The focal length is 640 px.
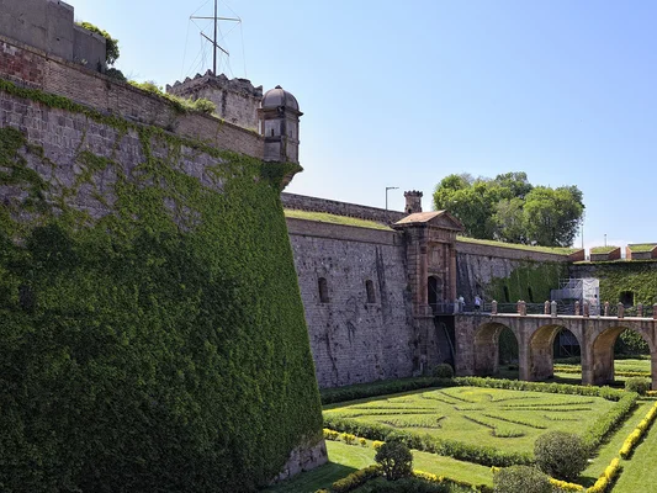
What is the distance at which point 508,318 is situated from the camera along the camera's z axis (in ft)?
108

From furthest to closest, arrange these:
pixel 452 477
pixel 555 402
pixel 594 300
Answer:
pixel 594 300
pixel 555 402
pixel 452 477

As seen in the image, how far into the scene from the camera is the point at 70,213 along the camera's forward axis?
979cm

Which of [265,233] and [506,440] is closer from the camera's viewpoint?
[265,233]

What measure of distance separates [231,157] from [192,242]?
2692mm

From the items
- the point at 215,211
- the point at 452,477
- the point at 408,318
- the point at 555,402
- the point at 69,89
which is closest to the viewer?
the point at 69,89

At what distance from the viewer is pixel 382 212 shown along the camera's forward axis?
3757 centimetres

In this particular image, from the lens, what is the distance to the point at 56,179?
974 cm

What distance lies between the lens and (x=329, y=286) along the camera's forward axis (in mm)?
28672

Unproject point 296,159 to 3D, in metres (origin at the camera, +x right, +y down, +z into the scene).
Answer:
(-0.79, -2.13, 15.76)

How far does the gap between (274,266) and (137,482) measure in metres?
6.01

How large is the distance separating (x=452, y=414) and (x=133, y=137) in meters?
16.4

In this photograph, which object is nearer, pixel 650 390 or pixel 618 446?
pixel 618 446

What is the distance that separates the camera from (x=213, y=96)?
28651mm

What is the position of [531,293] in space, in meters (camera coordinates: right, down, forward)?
(13.58, 3.17, 42.95)

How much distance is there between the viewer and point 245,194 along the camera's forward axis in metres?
14.1

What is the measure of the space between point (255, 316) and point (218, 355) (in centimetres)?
163

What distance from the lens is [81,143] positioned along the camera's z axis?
10348 millimetres

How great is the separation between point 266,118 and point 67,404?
347 inches

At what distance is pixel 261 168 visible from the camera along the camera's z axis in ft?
49.1

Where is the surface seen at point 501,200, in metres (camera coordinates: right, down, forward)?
(17.46, -4.68, 65.08)

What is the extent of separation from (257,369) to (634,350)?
1422 inches

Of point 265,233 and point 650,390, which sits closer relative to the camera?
point 265,233
